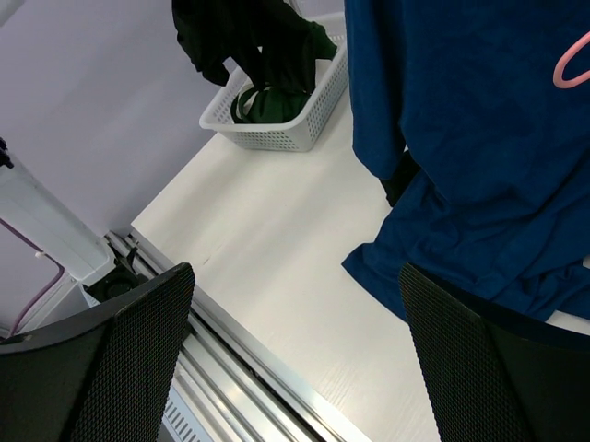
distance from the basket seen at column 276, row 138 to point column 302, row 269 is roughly 266 mm
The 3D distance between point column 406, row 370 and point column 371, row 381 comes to 44 mm.
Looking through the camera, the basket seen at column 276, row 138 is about 682 mm away.
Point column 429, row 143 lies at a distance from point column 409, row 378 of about 267 mm.
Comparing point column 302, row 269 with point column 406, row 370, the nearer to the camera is point column 406, row 370.
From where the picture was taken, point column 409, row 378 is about 417 mm away.
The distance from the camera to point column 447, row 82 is 326 mm.
